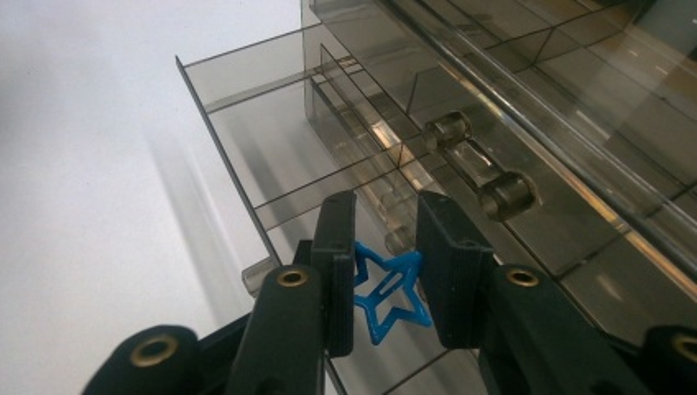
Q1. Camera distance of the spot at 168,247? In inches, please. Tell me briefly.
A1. Somewhere near 6.8 inches.

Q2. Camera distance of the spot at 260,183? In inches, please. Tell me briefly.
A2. Somewhere near 7.8 inches.

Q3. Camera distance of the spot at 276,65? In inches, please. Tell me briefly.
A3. Somewhere near 6.8 inches.

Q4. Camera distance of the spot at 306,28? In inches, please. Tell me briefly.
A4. Somewhere near 6.5 inches.

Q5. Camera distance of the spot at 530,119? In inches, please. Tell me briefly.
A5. Somewhere near 3.4 inches.

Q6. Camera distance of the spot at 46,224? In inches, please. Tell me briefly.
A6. Somewhere near 6.9 inches.

